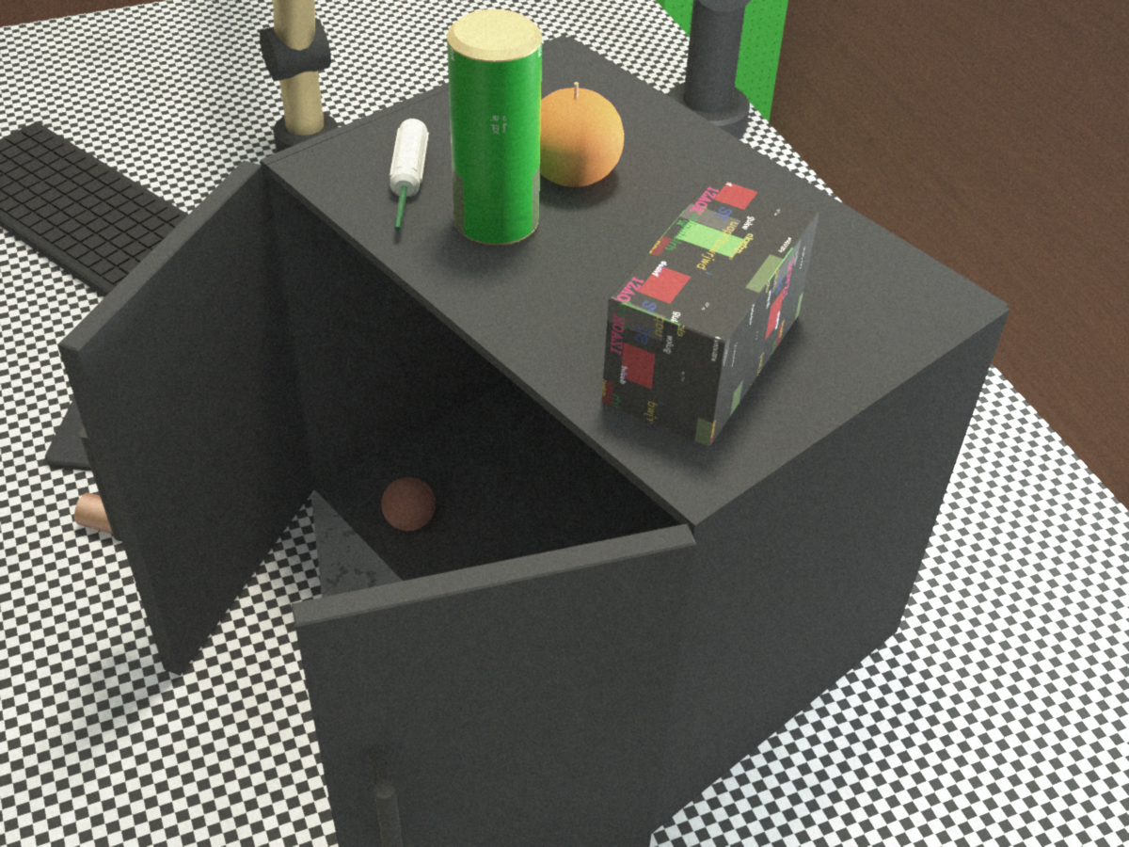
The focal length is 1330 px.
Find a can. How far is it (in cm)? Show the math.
Location: (495, 125)
Edges: (451, 127), (539, 127)
Apparent size = 539 − 451 = 88 px
Physical size ≈ 5.1 cm
Distance = focal length × physical size ÷ apparent size = 1330 × 5.1 ÷ 88 = 77.1 cm
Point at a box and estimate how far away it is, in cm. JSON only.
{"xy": [707, 309], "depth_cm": 66.7}
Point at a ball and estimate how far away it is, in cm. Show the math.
Location: (408, 503)
Edges: (389, 522), (426, 485)
Apparent size = √((426 − 389)² + (522 − 485)²) = 52 px
Physical size ≈ 4.1 cm
Distance = focal length × physical size ÷ apparent size = 1330 × 4.1 ÷ 52 = 104.9 cm
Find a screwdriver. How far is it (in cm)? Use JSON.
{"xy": [407, 164], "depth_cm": 84.5}
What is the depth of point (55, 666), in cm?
97.8
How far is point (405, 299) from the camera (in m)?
1.040
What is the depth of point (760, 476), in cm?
68.9
